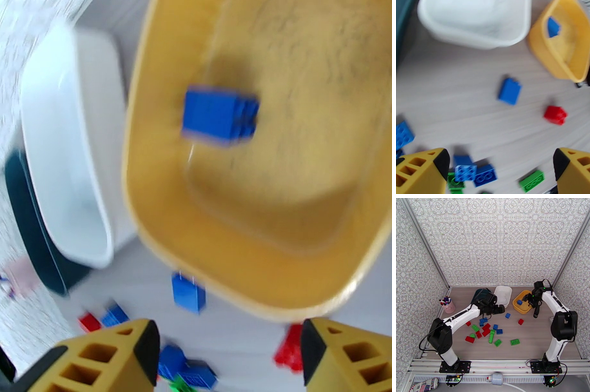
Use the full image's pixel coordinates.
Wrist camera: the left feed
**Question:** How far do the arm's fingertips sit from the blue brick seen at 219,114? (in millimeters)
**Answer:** 124

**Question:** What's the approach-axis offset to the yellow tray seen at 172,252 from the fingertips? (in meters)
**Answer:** 0.083

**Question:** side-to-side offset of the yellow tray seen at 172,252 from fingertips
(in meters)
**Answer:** 0.044 left

